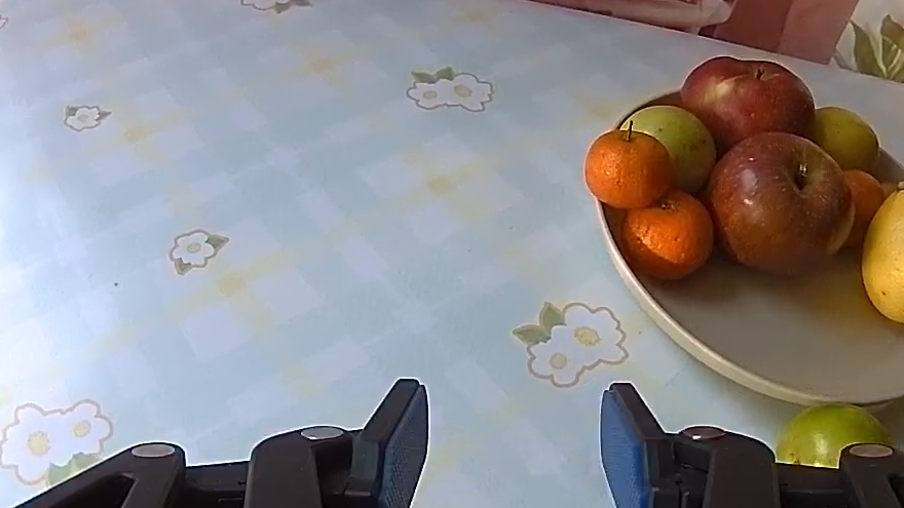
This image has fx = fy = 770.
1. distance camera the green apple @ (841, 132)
About 0.368 meters
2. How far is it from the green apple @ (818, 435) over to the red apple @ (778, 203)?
About 0.099 meters
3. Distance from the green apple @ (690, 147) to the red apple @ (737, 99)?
About 0.039 meters
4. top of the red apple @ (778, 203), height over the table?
About 0.064 meters
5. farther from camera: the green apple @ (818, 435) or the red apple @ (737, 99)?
The red apple
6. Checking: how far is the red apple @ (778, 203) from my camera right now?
About 0.305 meters
